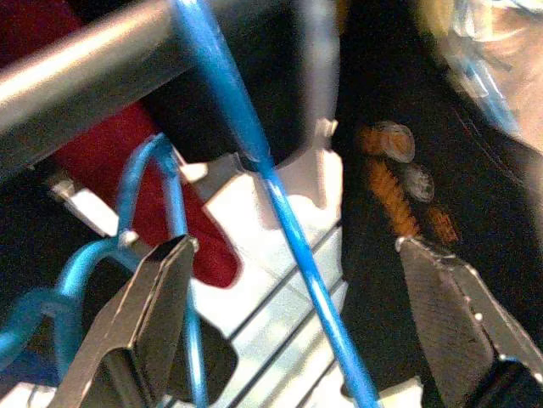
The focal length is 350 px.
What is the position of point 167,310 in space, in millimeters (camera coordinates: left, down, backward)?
(26, 26, -84)

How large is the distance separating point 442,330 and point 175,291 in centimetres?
6.8

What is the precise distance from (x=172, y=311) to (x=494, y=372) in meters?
0.072

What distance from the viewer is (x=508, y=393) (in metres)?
0.067

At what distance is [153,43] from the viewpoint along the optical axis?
10.1 centimetres

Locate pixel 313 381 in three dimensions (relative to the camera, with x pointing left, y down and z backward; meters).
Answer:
(-0.093, 0.424, -0.821)

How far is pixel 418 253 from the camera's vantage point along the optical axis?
0.100 meters

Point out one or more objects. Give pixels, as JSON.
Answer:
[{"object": "blue hanger", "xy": [280, 212]}]

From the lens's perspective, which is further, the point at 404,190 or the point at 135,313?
the point at 404,190

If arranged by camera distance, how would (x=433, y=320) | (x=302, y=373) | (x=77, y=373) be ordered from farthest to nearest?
1. (x=302, y=373)
2. (x=433, y=320)
3. (x=77, y=373)

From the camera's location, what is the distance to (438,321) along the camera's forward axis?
8.6 centimetres

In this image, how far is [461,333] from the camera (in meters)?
0.076

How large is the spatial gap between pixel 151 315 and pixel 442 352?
0.229ft

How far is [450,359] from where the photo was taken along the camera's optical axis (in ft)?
0.264

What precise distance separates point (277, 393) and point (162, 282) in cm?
85.1

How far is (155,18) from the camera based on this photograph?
9.9 centimetres

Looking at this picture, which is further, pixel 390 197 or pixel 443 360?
pixel 390 197

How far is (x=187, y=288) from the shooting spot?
0.103m
